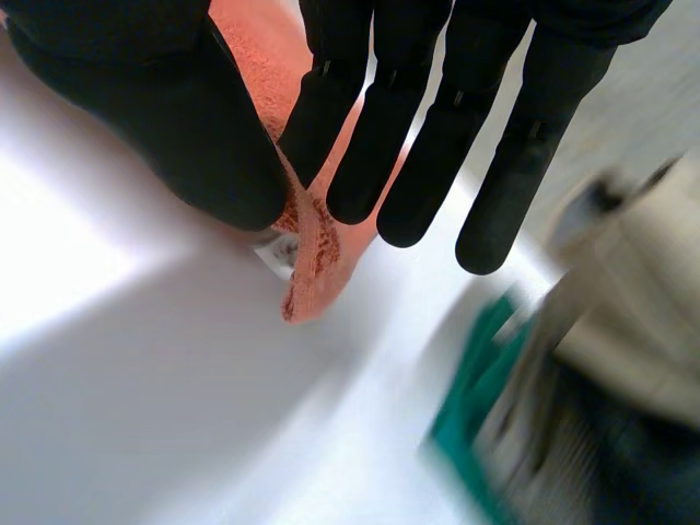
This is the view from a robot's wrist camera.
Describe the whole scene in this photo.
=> A black robotic hand pinches the edge of a coral-coloured cloth over a bright white surface. To the lower right is a blurry pile of what look like fabrics in green, beige and dark tones. A plain greyish area shows in the background at the upper right.
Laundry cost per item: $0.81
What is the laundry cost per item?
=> $0.81 per item
How far is the small white label at (275, 253) from me, looking through this camera? Roughly is fine.
=> ~0.22 metres
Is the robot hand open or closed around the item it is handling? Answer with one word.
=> Closed
Judging by depth only, is the surface at (434, 252) nearer to the viewer than the surface at (625, 83)?
=> Yes
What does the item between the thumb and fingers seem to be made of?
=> It seems to be made of a soft, fuzzy fabric like terry cloth.
